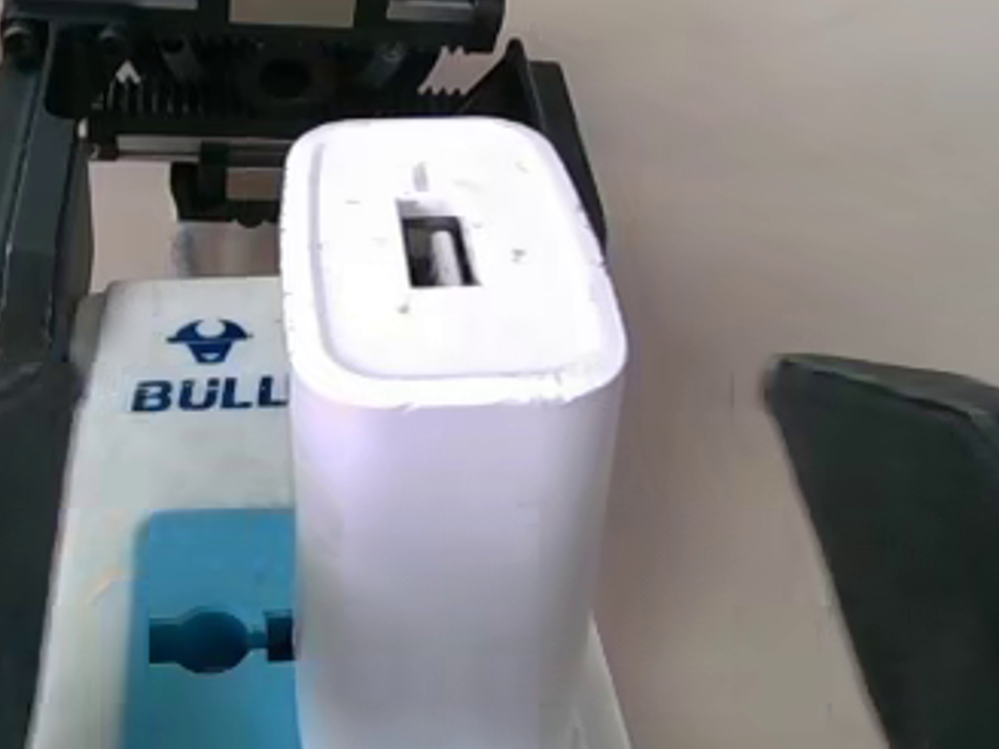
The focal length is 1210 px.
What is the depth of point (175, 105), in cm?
18.8
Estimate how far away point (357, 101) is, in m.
0.190
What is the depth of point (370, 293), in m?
0.094
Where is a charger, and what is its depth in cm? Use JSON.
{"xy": [449, 449], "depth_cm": 9.0}
